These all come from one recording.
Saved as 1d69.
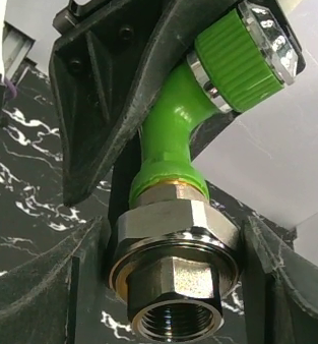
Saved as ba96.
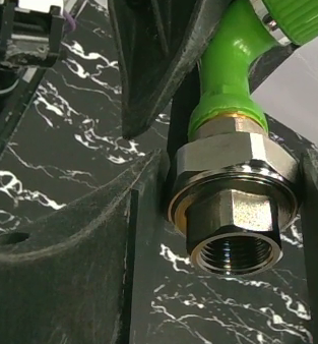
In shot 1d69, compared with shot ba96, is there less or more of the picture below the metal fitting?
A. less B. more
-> A.
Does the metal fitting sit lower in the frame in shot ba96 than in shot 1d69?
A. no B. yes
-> A.
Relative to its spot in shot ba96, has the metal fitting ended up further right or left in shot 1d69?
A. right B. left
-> B.
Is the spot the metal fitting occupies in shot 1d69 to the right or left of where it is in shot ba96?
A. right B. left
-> B.
